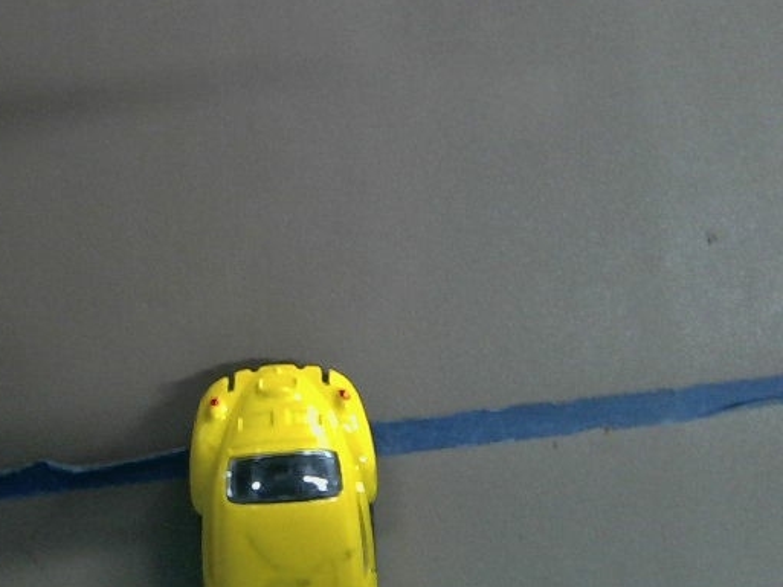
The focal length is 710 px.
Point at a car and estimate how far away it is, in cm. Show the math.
Location: (283, 455)
Endpoints: (190, 477), (376, 477)
Apparent span = 376 - 190 = 186 px
True span ~ 4.5 cm
Depth = focal length * true span / apparent span = 710 * 4.5 / 186 = 17.2 cm
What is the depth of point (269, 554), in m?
0.16
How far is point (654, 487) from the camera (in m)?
0.20
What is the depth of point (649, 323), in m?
0.20
